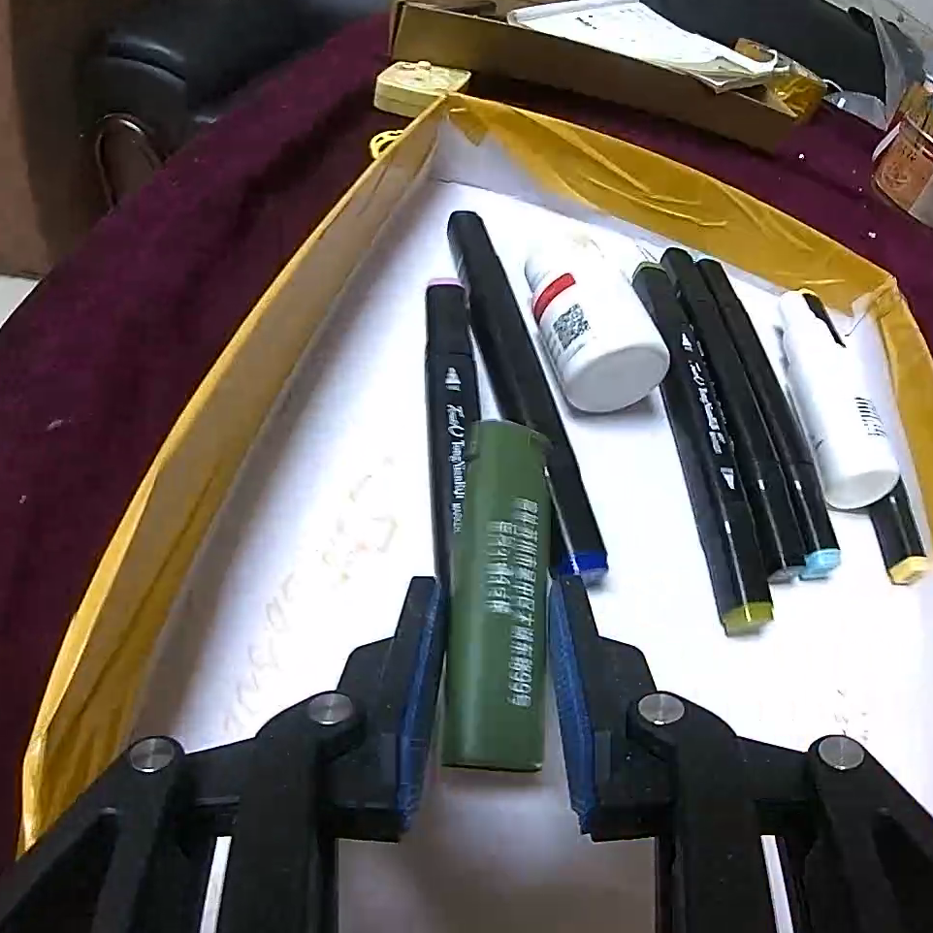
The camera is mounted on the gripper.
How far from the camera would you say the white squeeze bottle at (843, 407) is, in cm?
Approx. 18.4 centimetres
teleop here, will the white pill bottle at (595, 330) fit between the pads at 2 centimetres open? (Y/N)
N
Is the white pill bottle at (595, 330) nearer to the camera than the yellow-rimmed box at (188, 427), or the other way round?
The yellow-rimmed box
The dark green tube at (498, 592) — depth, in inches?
Approx. 4.6 inches
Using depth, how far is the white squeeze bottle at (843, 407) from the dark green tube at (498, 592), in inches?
Approx. 5.7 inches
